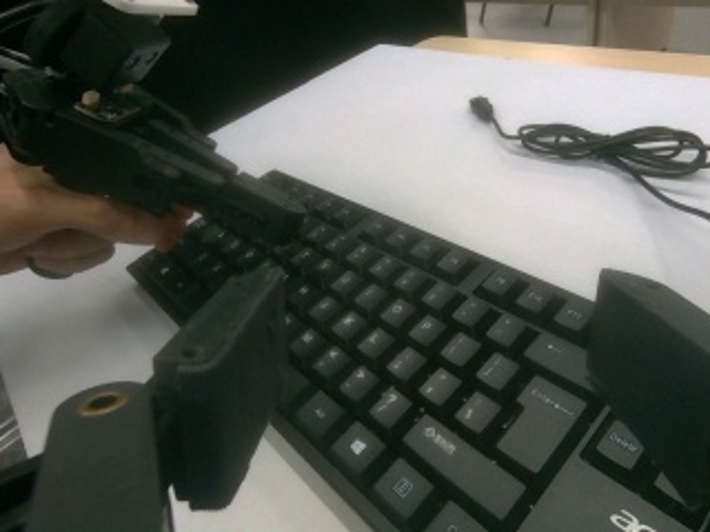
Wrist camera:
(1) Nearer to camera: the point at x=542, y=444, or the point at x=231, y=49?
a) the point at x=231, y=49
b) the point at x=542, y=444
Solution: b
(2) camera to the point at x=21, y=176 distance pls
a) 11.6 cm
b) 16.9 cm
c) 24.6 cm
d) 8.0 cm
Solution: c
(3) Which has the lower depth value, the point at x=513, y=351 or the point at x=376, y=220?
a) the point at x=513, y=351
b) the point at x=376, y=220
Solution: a
(4) how far is the point at x=9, y=233 from the point at x=542, y=444 in real life
a) 26.6 cm
b) 39.0 cm
Solution: a
